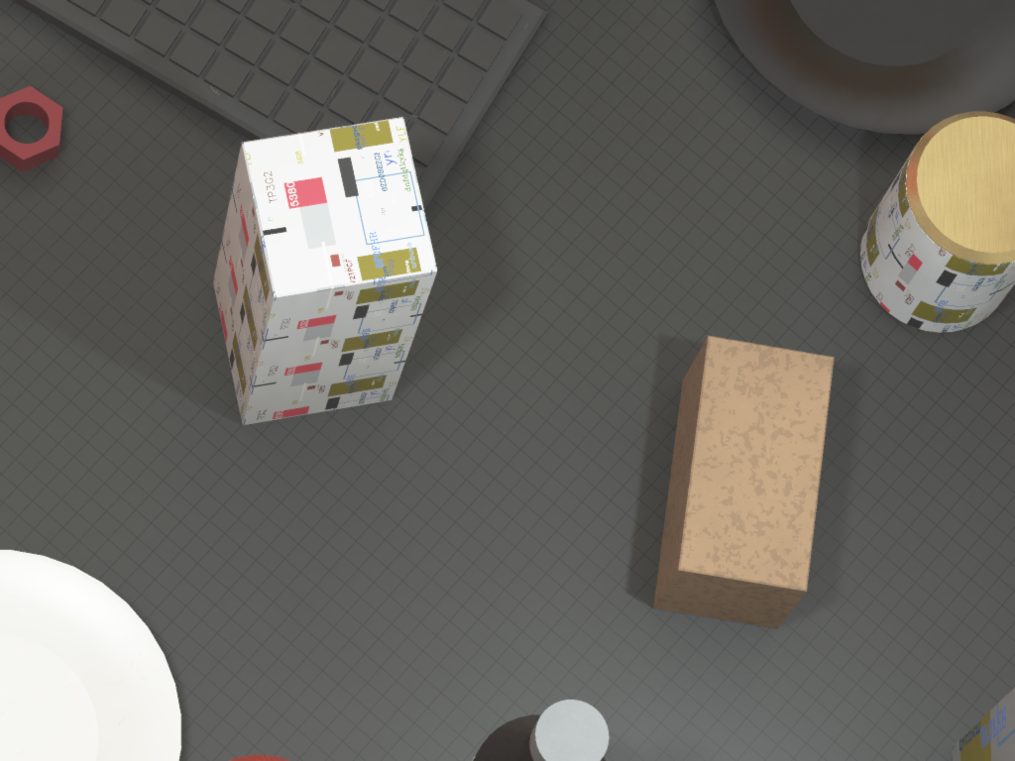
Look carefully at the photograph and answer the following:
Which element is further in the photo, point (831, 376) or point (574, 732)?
point (831, 376)

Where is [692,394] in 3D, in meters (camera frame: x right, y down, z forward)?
(0.085, 0.007, 2.001)

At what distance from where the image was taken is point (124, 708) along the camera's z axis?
6.414 feet

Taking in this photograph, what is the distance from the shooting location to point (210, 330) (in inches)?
79.69

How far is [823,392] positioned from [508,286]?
167 mm

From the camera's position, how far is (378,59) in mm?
2057

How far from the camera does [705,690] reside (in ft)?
6.572

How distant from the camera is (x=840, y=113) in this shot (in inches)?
81.88

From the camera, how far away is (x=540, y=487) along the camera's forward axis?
2.022m

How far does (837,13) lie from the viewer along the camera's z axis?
210.9 centimetres

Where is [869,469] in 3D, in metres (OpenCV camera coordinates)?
(0.171, 0.042, 2.046)

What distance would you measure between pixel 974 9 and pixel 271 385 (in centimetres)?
41.4

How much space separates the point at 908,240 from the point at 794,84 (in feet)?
0.417

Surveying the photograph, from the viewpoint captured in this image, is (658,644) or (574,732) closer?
(574,732)

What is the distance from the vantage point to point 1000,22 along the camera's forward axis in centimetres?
211.4

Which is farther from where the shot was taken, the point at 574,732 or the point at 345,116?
the point at 345,116

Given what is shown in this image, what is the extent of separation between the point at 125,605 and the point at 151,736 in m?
0.061
